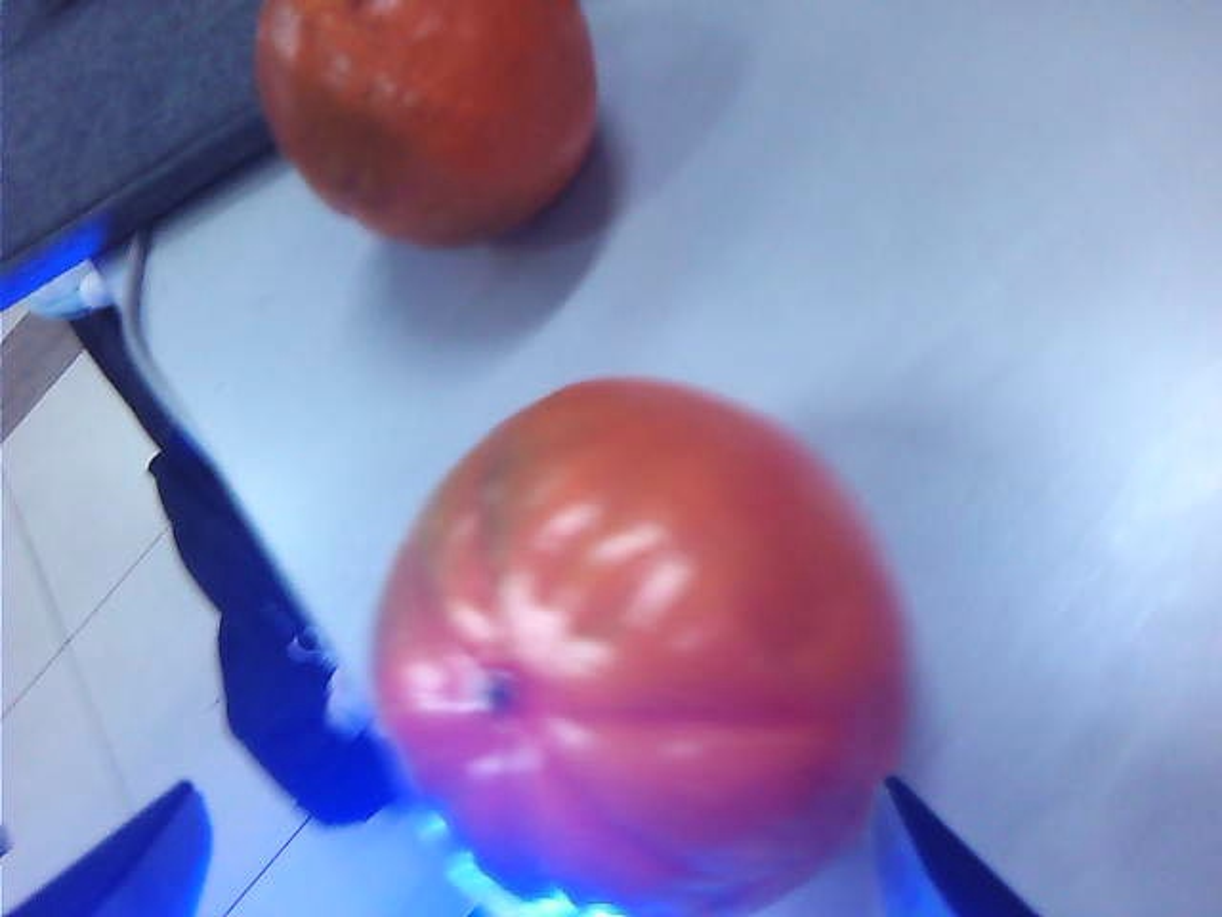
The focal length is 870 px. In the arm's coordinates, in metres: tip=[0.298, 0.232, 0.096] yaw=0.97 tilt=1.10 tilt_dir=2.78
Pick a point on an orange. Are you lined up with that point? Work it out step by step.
Orange: pixel (640, 640)
Going straight down, the gripper lands at: (571, 802)
Offset right in the image ≈ 0.010 m
Offset up in the image ≈ 0.017 m
Image right, in the arm's axes = (cos(yaw), sin(yaw)) = (cos(0.97), sin(0.97)) = (0.565, 0.825)
Image up, in the arm's axes = (-sin(yaw), cos(yaw)) = (-0.825, 0.565)
Move = offset right × image right + offset up × image up = 0.010 × (0.565, 0.825) + 0.017 × (-0.825, 0.565) = (-0.008, 0.018) m
New position = tip + move = (0.298, 0.232) + (-0.008, 0.018) = (0.290, 0.250) m
Distance to move = √((-0.008)² + 0.018²) = 0.01970 m
Lined up (within 0.02 m)? 0.01970 < 0.02, so yes
